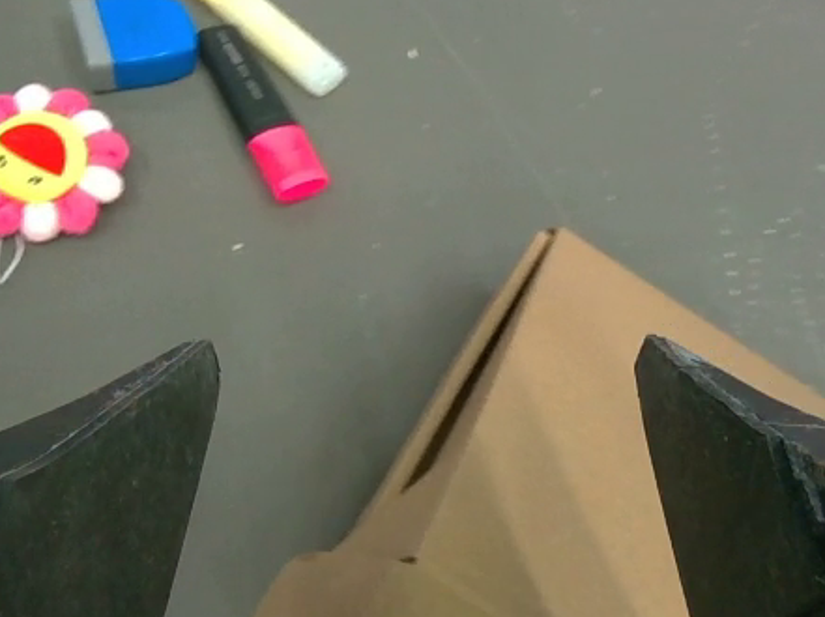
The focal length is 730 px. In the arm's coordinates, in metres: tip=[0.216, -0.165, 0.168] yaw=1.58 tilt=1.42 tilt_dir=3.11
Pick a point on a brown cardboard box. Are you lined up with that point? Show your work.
Brown cardboard box: at (504, 576)
Going straight down, the gripper lands at: (313, 517)
Error right in the picture ~ 0.026 m
Error up in the picture ~ -0.036 m
Picture right, in the arm's axes = (cos(yaw), sin(yaw)) = (cos(1.58), sin(1.58)) = (-0.009, 1.000)
Picture up, in the arm's axes = (-sin(yaw), cos(yaw)) = (-1.000, -0.009)
Move = error right * picture right + error up * picture up = 0.026 * (-0.009, 1.000) + (-0.036) * (-1.000, -0.009) = (0.036, 0.026) m
New position = tip + move = (0.216, -0.165) + (0.036, 0.026) = (0.252, -0.139) m
Distance to move = sqrt(0.036**2 + 0.026**2) = 0.044 m
Lined up (within 0.02 m)? 0.044 >= 0.02, so no
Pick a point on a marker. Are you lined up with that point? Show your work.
Marker: at (283, 152)
Going straight down, the gripper lands at: (313, 517)
Error right in the picture ~ -0.030 m
Error up in the picture ~ 0.156 m
Picture right, in the arm's axes = (cos(yaw), sin(yaw)) = (cos(1.58), sin(1.58)) = (-0.009, 1.000)
Picture up, in the arm's axes = (-sin(yaw), cos(yaw)) = (-1.000, -0.009)
Move = error right * picture right + error up * picture up = -0.030 * (-0.009, 1.000) + 0.156 * (-1.000, -0.009) = (-0.156, -0.031) m
New position = tip + move = (0.216, -0.165) + (-0.156, -0.031) = (0.060, -0.196) m
Distance to move = sqrt((-0.156)**2 + (-0.031)**2) = 0.159 m
Lined up (within 0.02 m)? 0.159 >= 0.02, so no
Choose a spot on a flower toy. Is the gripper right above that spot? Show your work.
Flower toy: at (38, 161)
Going straight down, the gripper lands at: (313, 517)
Error right in the picture ~ -0.128 m
Error up in the picture ~ 0.128 m
Picture right, in the arm's axes = (cos(yaw), sin(yaw)) = (cos(1.58), sin(1.58)) = (-0.009, 1.000)
Picture up, in the arm's axes = (-sin(yaw), cos(yaw)) = (-1.000, -0.009)
Move = error right * picture right + error up * picture up = -0.128 * (-0.009, 1.000) + 0.128 * (-1.000, -0.009) = (-0.127, -0.129) m
New position = tip + move = (0.216, -0.165) + (-0.127, -0.129) = (0.089, -0.294) m
Distance to move = sqrt((-0.127)**2 + (-0.129)**2) = 0.181 m
Lined up (within 0.02 m)? 0.181 >= 0.02, so no
